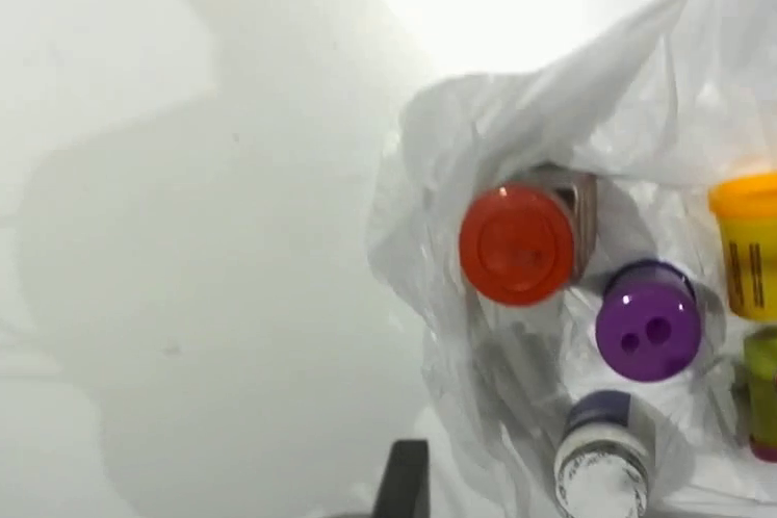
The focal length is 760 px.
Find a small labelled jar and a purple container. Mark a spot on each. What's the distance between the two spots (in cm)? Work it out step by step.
Small labelled jar: pixel (606, 449), depth ≈ 33.1 cm
Purple container: pixel (648, 322), depth ≈ 33.4 cm
Gap in the image plane ≈ 5.8 cm
Depth gap = 33.4 - 33.1 = 0.3 cm
Straight-line distance = √(gap in the image plane² + depth gap²) = √(5.8² + 0.3²) = 5.8 cm
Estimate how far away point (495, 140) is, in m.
0.322
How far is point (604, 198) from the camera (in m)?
0.370
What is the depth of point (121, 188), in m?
0.429
